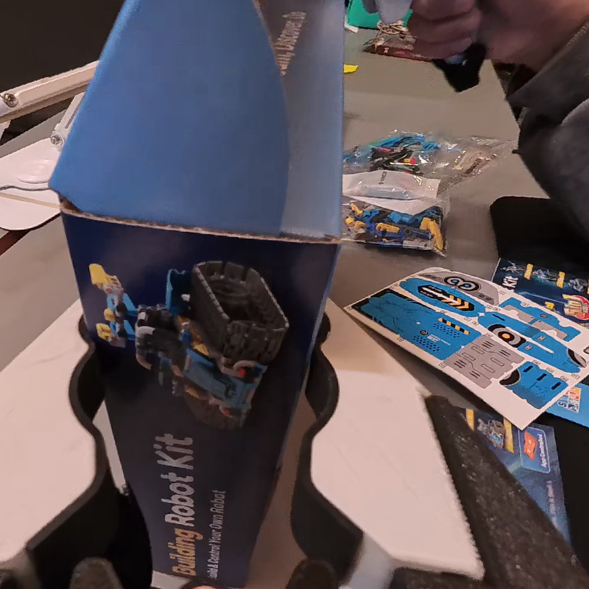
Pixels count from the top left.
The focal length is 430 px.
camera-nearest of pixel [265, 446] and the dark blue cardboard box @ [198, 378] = The dark blue cardboard box @ [198, 378].
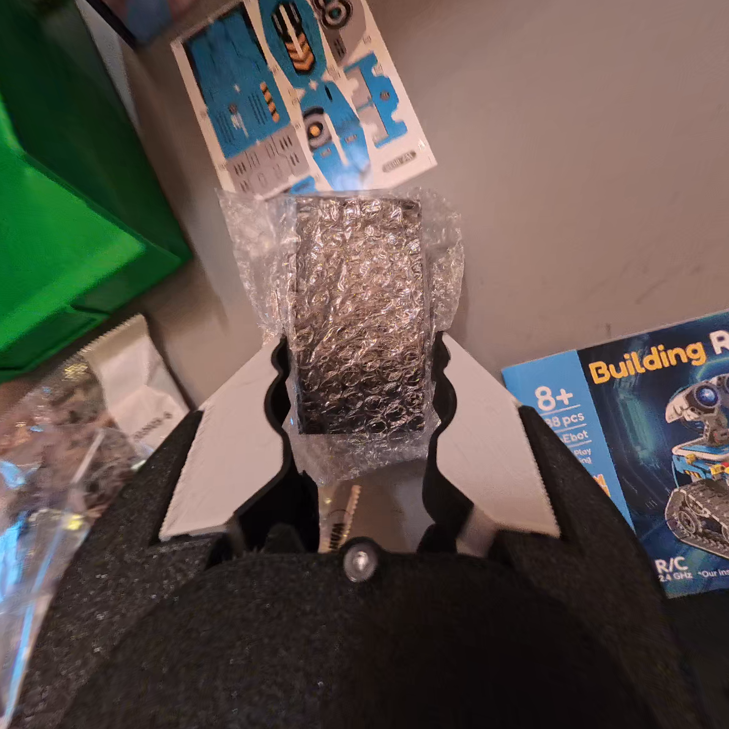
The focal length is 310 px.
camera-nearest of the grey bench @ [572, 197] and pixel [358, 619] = Pixel [358, 619].
